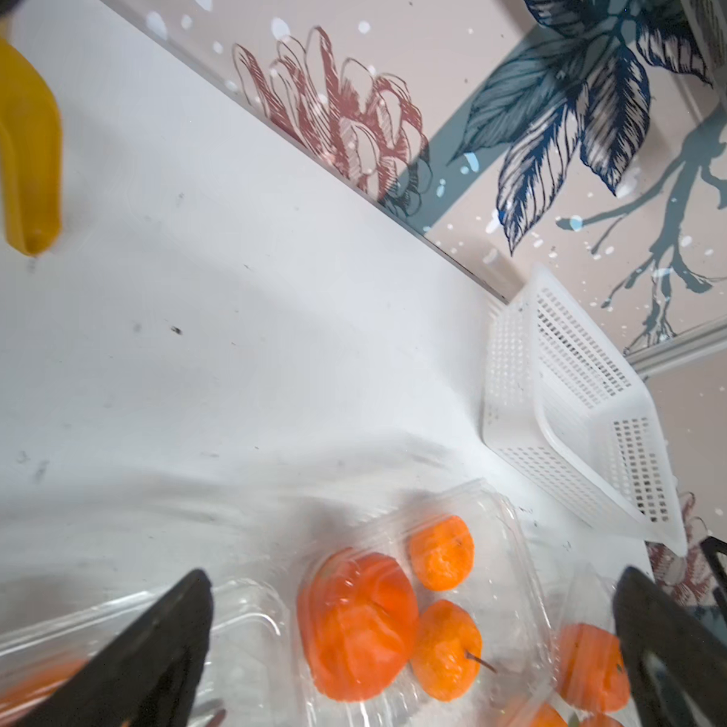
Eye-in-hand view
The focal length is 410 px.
> Lateral shift needed to align the end effector with the container seen at 500,594?
9.1 cm to the right
> How far is the fingertip position from the large orange seen at 447,629?
25.9 cm
> In its own camera frame, must the tool tip rise or drop to point straight at the container seen at 500,594?
down
